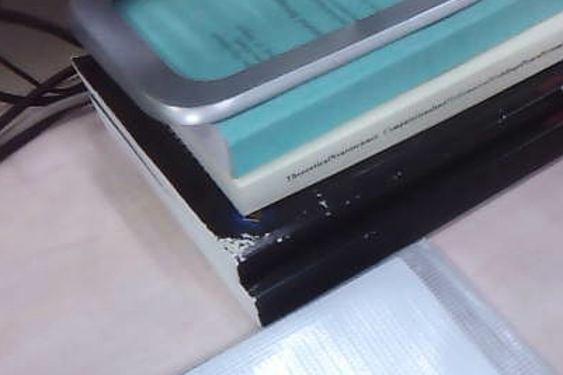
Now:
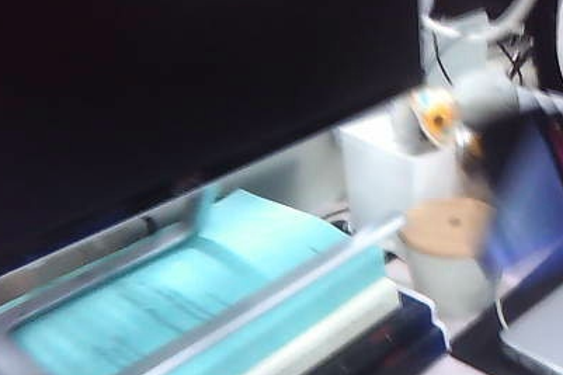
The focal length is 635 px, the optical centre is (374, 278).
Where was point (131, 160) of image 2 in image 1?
out of view
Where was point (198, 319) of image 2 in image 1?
[340, 21]
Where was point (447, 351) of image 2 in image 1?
out of view
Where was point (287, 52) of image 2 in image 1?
out of view
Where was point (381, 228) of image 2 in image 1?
out of view
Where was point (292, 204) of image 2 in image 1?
out of view
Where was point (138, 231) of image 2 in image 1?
out of view
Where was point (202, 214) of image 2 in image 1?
out of view
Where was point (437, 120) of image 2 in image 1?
out of view
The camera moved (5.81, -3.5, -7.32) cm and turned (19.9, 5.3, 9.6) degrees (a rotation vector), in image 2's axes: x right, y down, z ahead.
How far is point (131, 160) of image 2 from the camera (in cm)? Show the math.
In image 1: out of view, so can't triangulate
Depth by eye ≈ 38.7 cm
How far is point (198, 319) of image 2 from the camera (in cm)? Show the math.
In image 1: (340, 21)
Lens distortion: small
Corrected for the turn = (340, 21) rotated by (-19.9, -5.3, -9.6) degrees = (263, 265)
Disparity in x = 263 − 198 = 65 px
Pixels from centre = 263 − 374 = -111 px
Depth = (focal length × move right − pixels from centre × move ahead) ÷ disparity = (635 × 5.81 − (-111) × (-7.32)) ÷ 65 = (3689.35 − 812.52) ÷ 65 = 2876.83 ÷ 65 = 44.3 cm
